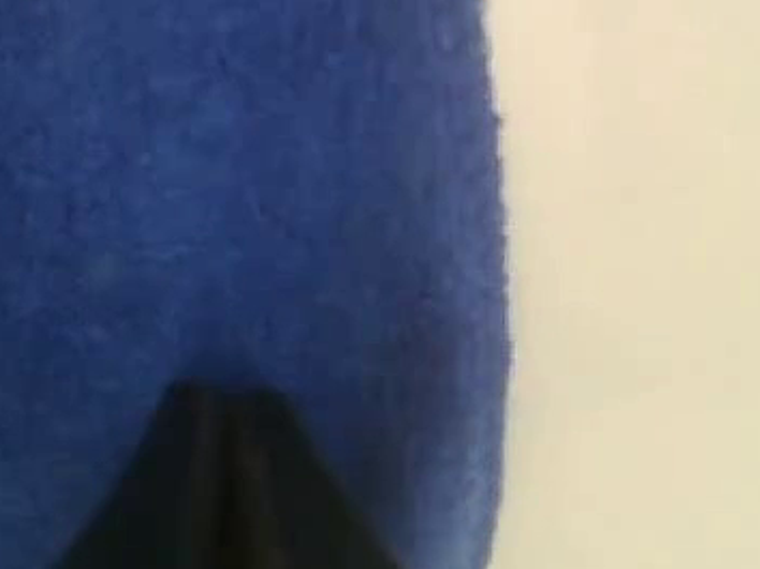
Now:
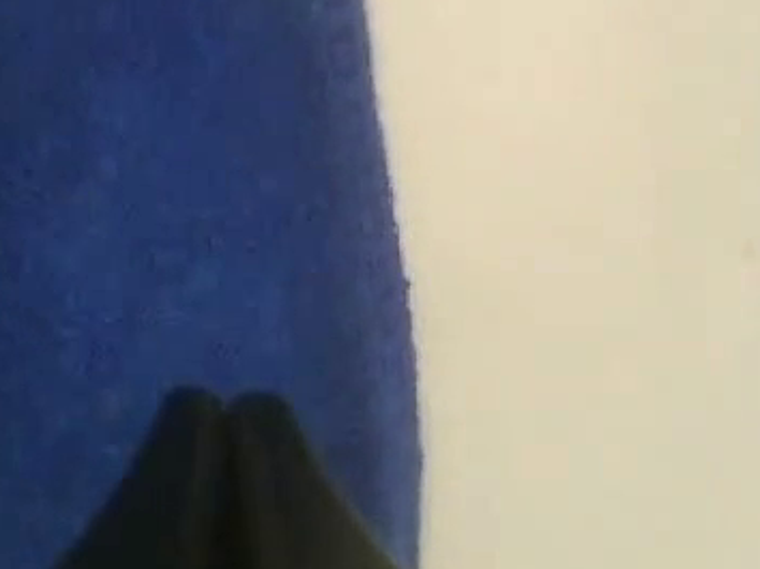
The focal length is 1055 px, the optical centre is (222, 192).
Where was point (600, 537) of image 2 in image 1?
[751, 432]
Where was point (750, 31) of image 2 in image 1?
out of view
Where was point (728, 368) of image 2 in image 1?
out of view
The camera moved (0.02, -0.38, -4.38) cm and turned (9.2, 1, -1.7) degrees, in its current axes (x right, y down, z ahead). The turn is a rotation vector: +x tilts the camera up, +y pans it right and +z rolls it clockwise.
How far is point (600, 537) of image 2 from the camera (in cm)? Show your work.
Same point in image 1: (751, 432)
Lens distortion: small
Corrected for the turn = (751, 432) rotated by (-9.2, -1, 1.7) degrees = (745, 632)
Parallax in x = 745 − 600 = 145 px
Pixels from centre = 745 − 222 = 523 px
Depth = (focal length × move right − pixels from centre × move ahead) ÷ parallax = (1055 × 0.02 − 523 × (-4.38)) ÷ 145 = (21.1 − (-2290.74)) ÷ 145 = 2311.84 ÷ 145 = 15.9 cm
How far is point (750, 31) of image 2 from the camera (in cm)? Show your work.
Same point in image 1: out of view, so can't triangulate
Estimated depth ≈ 14.8 cm
